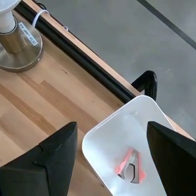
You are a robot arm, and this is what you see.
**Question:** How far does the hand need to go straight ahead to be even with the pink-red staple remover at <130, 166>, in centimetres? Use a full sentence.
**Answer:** Counting only the direction the gripper points, the pink-red staple remover at <130, 166> is ahead of the jaw tips by 14.7 centimetres.

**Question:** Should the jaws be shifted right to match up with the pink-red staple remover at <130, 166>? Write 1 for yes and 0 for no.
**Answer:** 1

